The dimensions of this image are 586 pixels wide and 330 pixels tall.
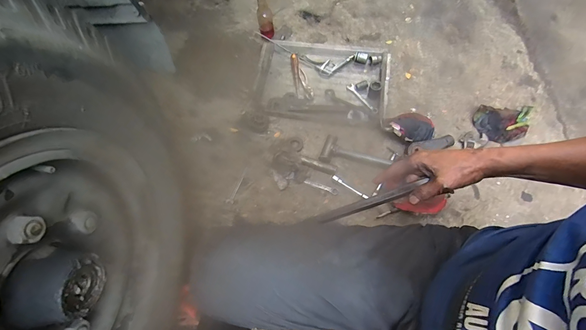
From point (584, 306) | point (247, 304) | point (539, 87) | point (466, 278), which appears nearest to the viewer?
point (584, 306)

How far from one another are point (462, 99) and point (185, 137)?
0.928 meters

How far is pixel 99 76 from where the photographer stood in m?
0.373

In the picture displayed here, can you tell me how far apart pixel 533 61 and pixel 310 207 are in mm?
922

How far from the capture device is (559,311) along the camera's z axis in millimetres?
208

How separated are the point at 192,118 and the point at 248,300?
0.739 metres

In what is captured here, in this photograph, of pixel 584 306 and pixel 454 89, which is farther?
pixel 454 89

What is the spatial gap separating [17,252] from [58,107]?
0.185 m

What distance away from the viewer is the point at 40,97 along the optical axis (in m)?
0.294

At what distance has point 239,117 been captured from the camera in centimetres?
93.5

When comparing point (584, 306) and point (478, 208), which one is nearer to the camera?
point (584, 306)

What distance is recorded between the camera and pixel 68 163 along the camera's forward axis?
37.9cm

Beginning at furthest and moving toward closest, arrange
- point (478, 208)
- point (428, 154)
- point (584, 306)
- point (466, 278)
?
point (478, 208) > point (428, 154) > point (466, 278) > point (584, 306)

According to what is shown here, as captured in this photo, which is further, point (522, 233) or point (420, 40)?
point (420, 40)

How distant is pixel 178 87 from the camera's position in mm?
991

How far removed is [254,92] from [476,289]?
83.3 centimetres

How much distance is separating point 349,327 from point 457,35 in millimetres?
1060

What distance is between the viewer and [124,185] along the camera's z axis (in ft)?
1.639

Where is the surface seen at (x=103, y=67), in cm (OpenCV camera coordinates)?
(-26.5, -13.6, 38.3)

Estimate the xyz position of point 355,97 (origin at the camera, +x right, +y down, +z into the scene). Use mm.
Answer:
(211, -227, 917)

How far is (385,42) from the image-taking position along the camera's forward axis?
1.008 metres

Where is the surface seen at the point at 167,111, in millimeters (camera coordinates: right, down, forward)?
(-445, -190, 968)

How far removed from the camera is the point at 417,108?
2.951 feet
